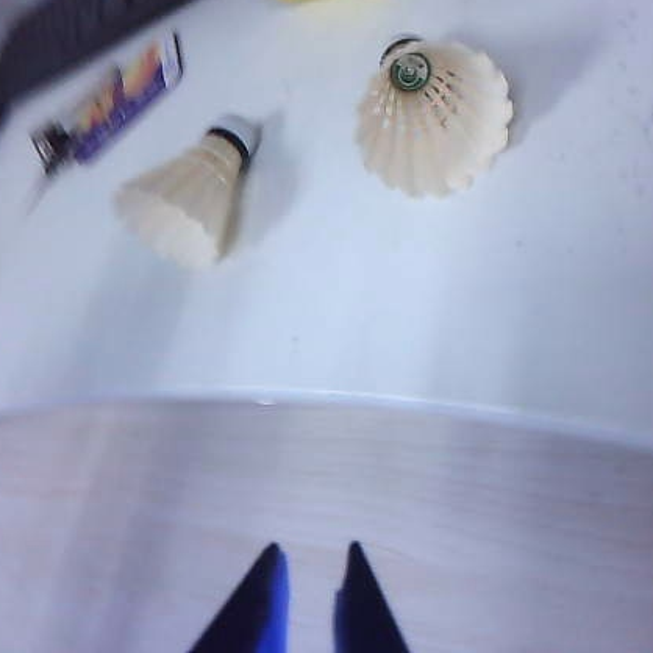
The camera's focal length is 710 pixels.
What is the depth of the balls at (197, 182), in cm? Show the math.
Real span ≈ 4.9 cm
Endpoints: (178, 154), (232, 233)
Span in pixels = √((232 − 178)² + (233 − 154)²) = 96 px
Distance from the camera = focal length × real span / span in pixels = 710 × 4.9 / 96 = 36.2 cm
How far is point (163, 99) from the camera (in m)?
0.50
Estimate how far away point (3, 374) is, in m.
0.47
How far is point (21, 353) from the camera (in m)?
0.47
